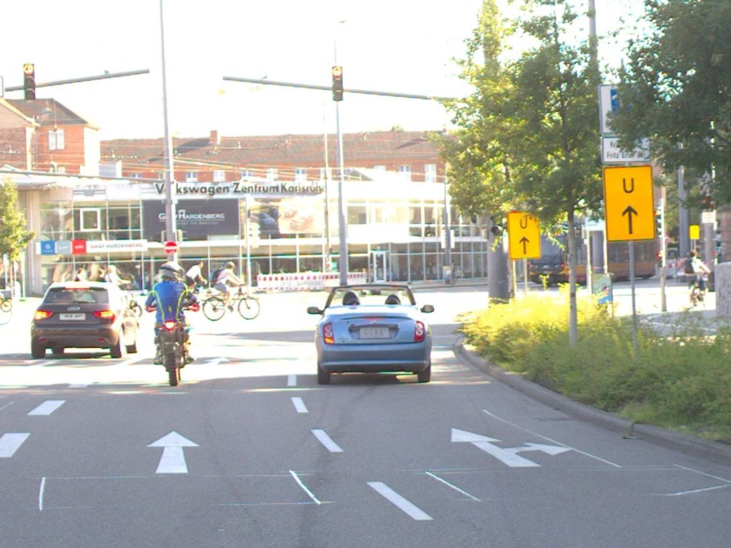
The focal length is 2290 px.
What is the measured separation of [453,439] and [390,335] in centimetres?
1002

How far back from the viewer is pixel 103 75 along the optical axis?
5091cm

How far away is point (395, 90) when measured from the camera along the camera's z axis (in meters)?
52.1

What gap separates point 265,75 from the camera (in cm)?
5182

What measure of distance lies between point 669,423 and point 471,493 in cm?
591

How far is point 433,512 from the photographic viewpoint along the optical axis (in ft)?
49.8

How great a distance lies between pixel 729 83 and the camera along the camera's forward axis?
2060 cm

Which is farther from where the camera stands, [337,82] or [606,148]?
[337,82]

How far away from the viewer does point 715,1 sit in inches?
807

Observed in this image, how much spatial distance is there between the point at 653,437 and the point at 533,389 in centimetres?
842

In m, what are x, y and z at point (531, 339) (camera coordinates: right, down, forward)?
(2.53, 0.99, 34.80)

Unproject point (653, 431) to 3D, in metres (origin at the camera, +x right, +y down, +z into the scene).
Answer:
(2.80, 1.51, 22.12)

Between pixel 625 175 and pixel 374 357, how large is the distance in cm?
615

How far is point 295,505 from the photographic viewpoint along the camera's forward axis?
15.8 m

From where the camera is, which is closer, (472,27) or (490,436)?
(490,436)

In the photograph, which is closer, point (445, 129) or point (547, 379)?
point (547, 379)

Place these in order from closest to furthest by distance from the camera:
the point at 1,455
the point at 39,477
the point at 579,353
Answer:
the point at 39,477, the point at 1,455, the point at 579,353

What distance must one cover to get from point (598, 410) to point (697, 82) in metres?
6.30

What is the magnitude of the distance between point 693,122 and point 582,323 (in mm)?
15498

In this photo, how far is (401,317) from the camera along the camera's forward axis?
3197 cm

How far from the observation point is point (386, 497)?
16263mm

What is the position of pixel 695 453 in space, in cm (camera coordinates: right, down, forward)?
(290, 156, 1997)

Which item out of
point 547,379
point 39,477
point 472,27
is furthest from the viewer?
point 472,27
